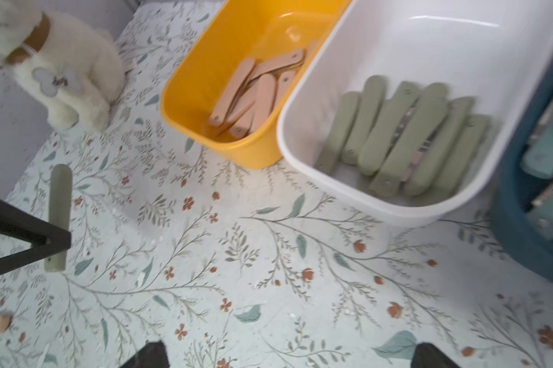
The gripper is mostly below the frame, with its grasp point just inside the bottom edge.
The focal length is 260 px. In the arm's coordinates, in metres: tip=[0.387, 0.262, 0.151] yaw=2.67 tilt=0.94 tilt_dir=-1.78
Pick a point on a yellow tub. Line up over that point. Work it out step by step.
Yellow tub: at (271, 20)
Spot straight below the gripper: (346, 348)
Offset right in the image ≈ -0.070 m
Offset up in the image ≈ 0.395 m
Image right, in the arm's axes = (cos(yaw), sin(yaw)) = (cos(2.67), sin(2.67)) = (-0.891, 0.454)
Image up, in the arm's axes = (-sin(yaw), cos(yaw)) = (-0.454, -0.891)
Move = offset right · image right + offset up · image up = -0.070 · (-0.891, 0.454) + 0.395 · (-0.454, -0.891) = (-0.117, -0.384) m
Target = tip + move = (0.387, 0.262) + (-0.117, -0.384) = (0.270, -0.122) m
Length of the move = √((-0.117)² + (-0.384)²) = 0.401 m
Lined up already (within 0.02 m)? 0.401 ≥ 0.02, so no
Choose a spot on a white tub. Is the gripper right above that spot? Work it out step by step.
White tub: at (474, 37)
Spot straight below the gripper: (346, 348)
Offset right in the image ≈ 0.155 m
Offset up in the image ≈ 0.271 m
Image right, in the arm's axes = (cos(yaw), sin(yaw)) = (cos(2.67), sin(2.67)) = (-0.891, 0.454)
Image up, in the arm's axes = (-sin(yaw), cos(yaw)) = (-0.454, -0.891)
Move = offset right · image right + offset up · image up = 0.155 · (-0.891, 0.454) + 0.271 · (-0.454, -0.891) = (-0.261, -0.171) m
Target = tip + move = (0.387, 0.262) + (-0.261, -0.171) = (0.126, 0.091) m
Length of the move = √((-0.261)² + (-0.171)²) = 0.312 m
Lined up (within 0.02 m)? 0.312 ≥ 0.02, so no
